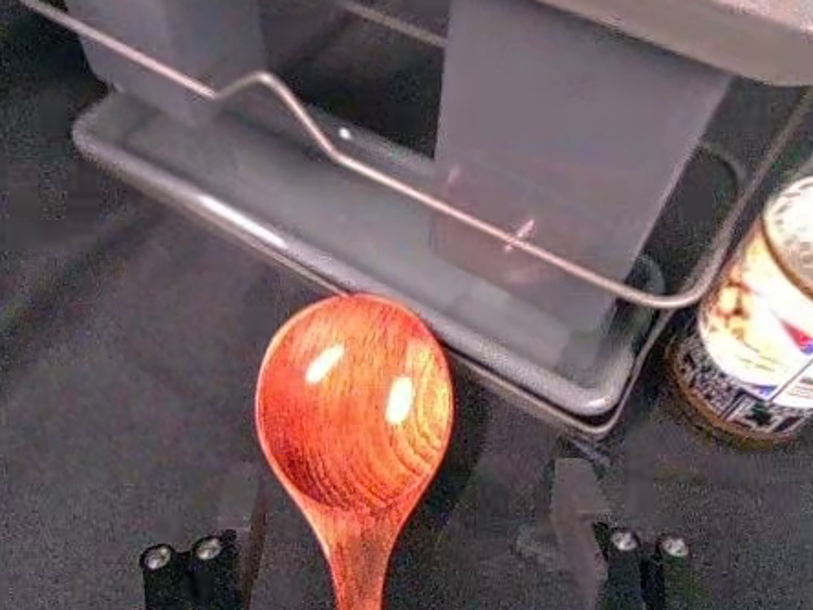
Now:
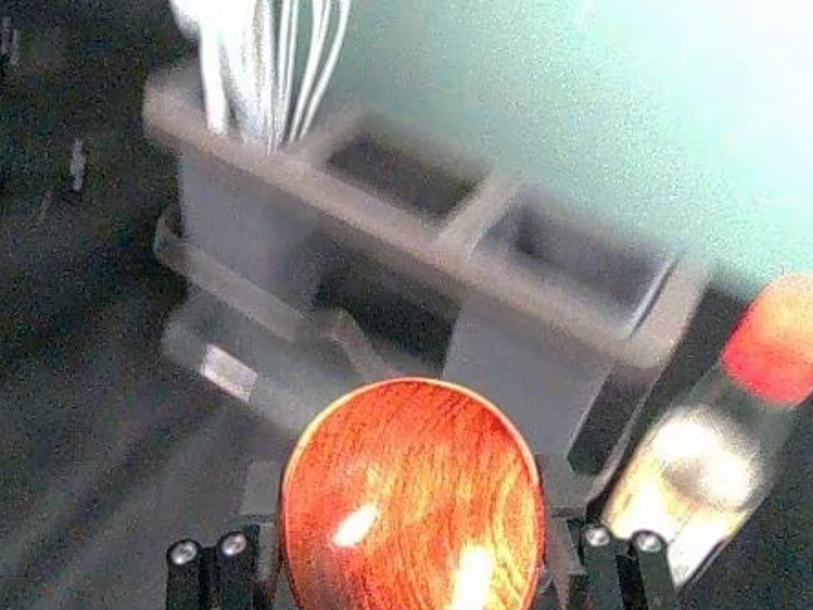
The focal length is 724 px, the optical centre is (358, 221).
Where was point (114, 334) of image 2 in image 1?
[18, 139]
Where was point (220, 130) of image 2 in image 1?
out of view
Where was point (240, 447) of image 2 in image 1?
[187, 270]
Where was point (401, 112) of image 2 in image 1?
out of view
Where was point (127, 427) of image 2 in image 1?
[36, 256]
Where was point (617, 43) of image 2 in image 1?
out of view
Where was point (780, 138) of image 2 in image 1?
out of view
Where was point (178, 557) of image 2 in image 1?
on the gripper
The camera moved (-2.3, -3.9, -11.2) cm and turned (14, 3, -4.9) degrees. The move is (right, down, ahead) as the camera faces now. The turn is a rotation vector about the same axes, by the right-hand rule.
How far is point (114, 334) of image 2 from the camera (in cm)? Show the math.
In image 1: (18, 139)
Lens distortion: small
Without the rotation = (18, 139) rotated by (-14, -3, 4.9) degrees = (-28, 286)
Parallax in x = -28 - 114 = -142 px
Pixels from centre = -28 - 358 = -386 px
Depth = (focal length · move right - pixels from centre · move ahead) / parallax = (724 · (-2.3) - (-386) · (-11.2)) / (-142) = (-1665.2 - 4323.2) / (-142) = -5988.4 / (-142) = 42.2 cm
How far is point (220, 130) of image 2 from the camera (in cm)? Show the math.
In image 1: out of view, so can't triangulate
Depth by eye ≈ 30.7 cm
